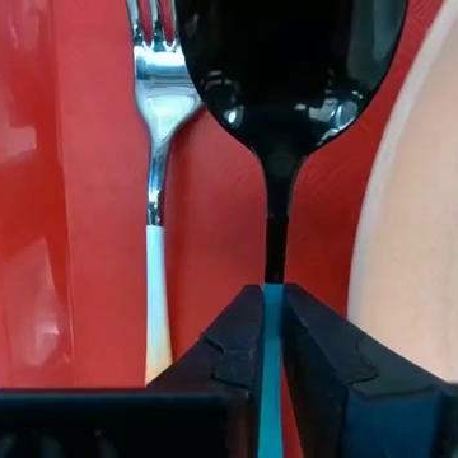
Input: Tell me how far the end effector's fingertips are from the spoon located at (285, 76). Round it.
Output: Approx. 2 inches
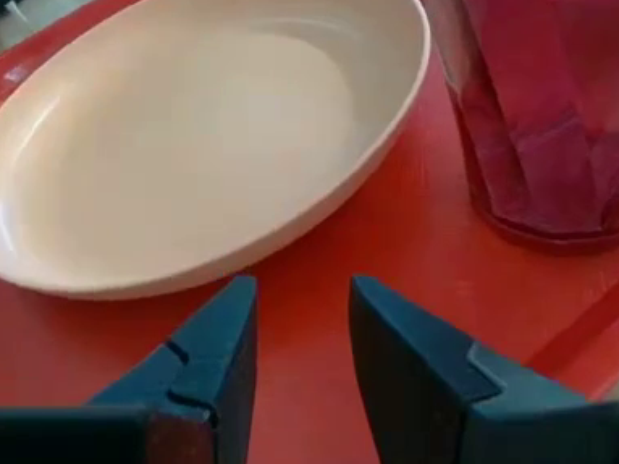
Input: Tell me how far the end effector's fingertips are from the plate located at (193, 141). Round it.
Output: Approx. 7 inches
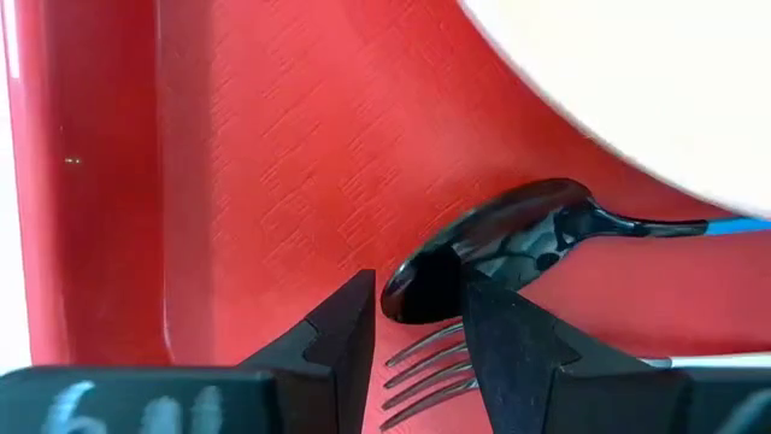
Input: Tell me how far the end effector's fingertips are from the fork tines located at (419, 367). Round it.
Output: Approx. 1 inch
